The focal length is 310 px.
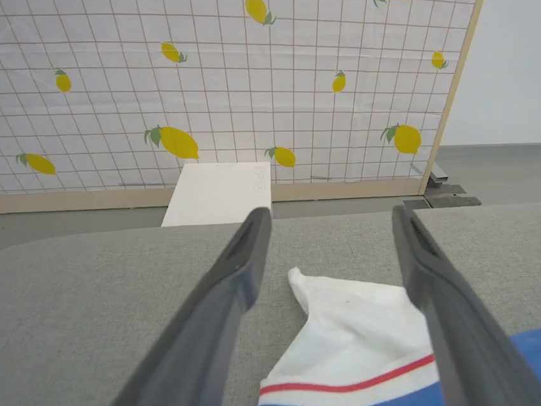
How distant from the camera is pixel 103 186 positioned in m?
0.824

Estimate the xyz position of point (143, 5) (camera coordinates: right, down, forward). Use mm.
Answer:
(-222, -348, 571)

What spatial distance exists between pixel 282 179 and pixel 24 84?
1.834 ft

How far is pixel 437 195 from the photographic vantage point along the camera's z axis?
0.839 m

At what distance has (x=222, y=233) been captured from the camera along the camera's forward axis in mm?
328

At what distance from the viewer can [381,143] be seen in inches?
29.33

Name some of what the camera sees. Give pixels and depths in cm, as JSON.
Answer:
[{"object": "partition", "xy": [169, 72], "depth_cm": 64.7}]

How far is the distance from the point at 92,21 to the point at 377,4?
0.519 meters

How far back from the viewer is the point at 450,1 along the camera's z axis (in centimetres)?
54.6

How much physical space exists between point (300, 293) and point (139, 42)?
58.2cm

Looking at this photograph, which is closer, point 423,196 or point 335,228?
point 335,228

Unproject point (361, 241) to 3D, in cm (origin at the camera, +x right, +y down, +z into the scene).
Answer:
(8.8, 3.8, 29.9)

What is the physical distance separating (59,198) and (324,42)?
2.406 ft

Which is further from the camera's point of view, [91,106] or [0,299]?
[91,106]

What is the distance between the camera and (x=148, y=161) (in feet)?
2.553

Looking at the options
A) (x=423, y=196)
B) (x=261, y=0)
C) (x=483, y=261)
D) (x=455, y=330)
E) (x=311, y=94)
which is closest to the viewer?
(x=455, y=330)

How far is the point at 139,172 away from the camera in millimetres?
800

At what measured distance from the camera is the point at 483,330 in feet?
0.196
